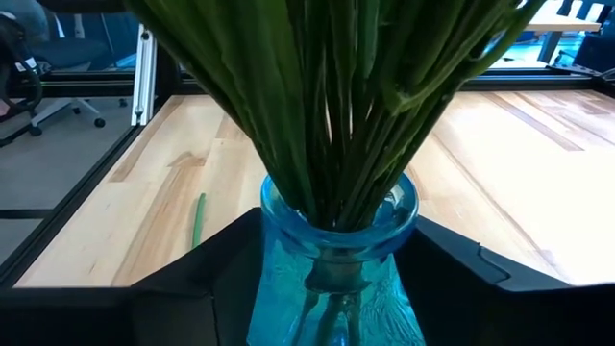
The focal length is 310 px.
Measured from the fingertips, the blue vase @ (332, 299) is 2.6 centimeters away.
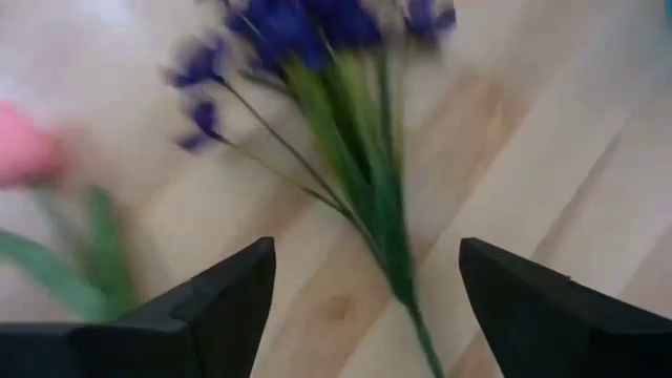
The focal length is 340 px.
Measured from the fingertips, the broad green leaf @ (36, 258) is 18.5 centimeters away.
